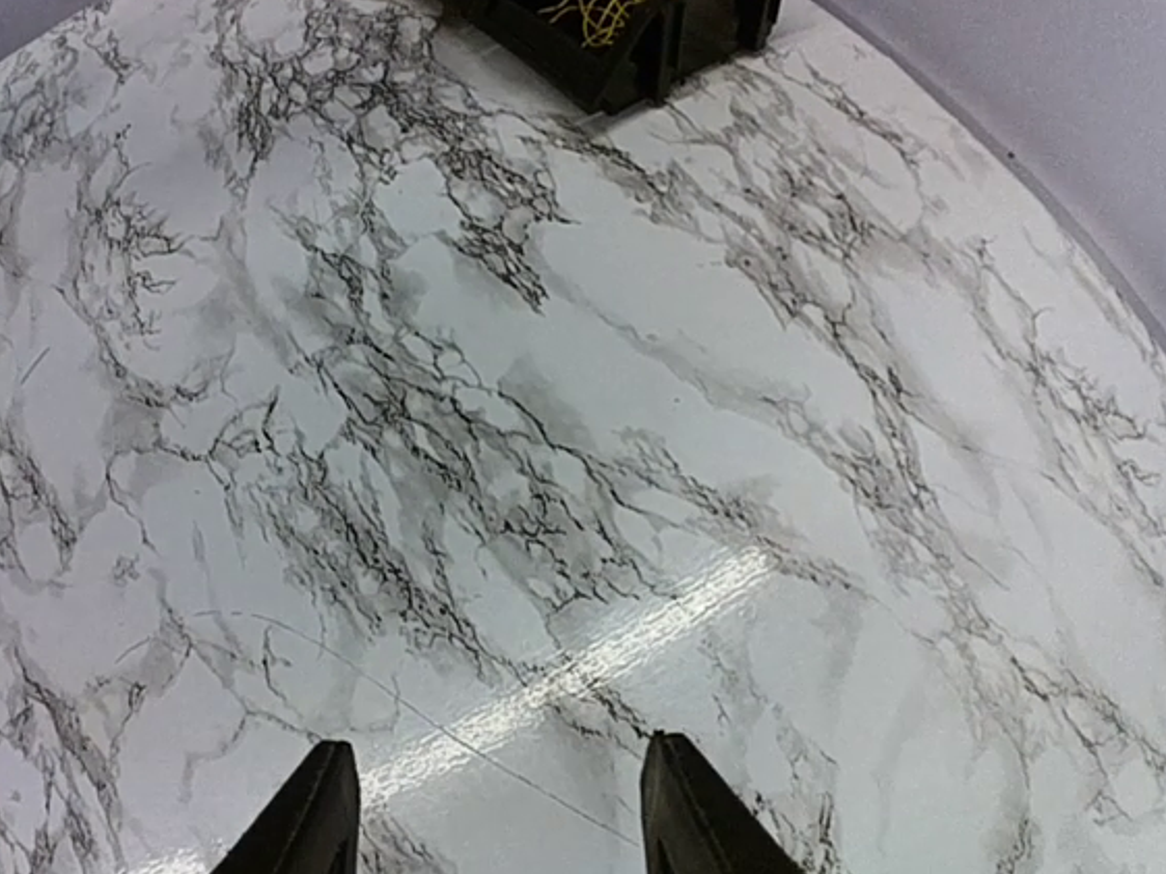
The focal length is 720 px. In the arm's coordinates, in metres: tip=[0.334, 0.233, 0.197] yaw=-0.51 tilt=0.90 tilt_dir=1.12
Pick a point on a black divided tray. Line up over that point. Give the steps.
Black divided tray: at (723, 11)
Spot straight below the gripper: (535, 744)
Offset right in the picture ≈ 0.126 m
Offset up in the picture ≈ 0.374 m
Picture right, in the arm's axes = (cos(yaw), sin(yaw)) = (cos(-0.51), sin(-0.51)) = (0.873, -0.488)
Picture up, in the arm's axes = (-sin(yaw), cos(yaw)) = (0.488, 0.873)
Move = offset right · picture right + offset up · picture up = 0.126 · (0.873, -0.488) + 0.374 · (0.488, 0.873) = (0.293, 0.265) m
Goal = tip + move = (0.334, 0.233) + (0.293, 0.265) = (0.627, 0.498) m
Distance to move = √(0.293² + 0.265²) = 0.395 m
Lined up before moving (within 0.02 m)? 0.395 ≥ 0.02, so no
